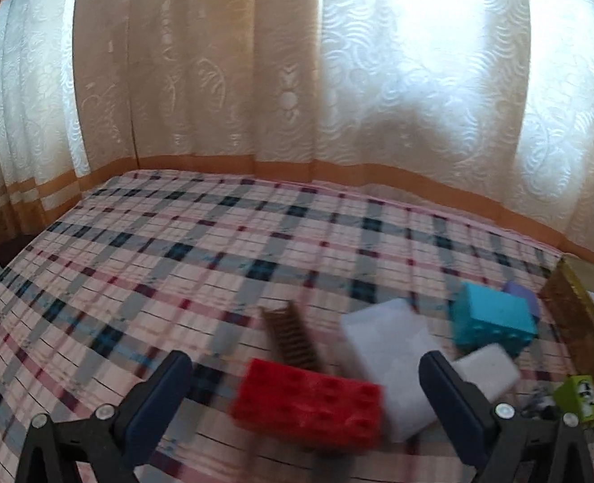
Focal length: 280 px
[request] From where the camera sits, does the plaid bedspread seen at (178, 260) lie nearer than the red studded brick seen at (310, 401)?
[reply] No
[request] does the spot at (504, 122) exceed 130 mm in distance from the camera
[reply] Yes
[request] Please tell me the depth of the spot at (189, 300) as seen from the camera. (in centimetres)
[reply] 18.9 cm
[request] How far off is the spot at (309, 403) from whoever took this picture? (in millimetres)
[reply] 97 mm
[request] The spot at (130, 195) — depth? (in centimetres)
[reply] 34.1 cm
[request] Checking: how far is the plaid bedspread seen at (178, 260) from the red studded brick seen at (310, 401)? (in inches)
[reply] 6.9 in
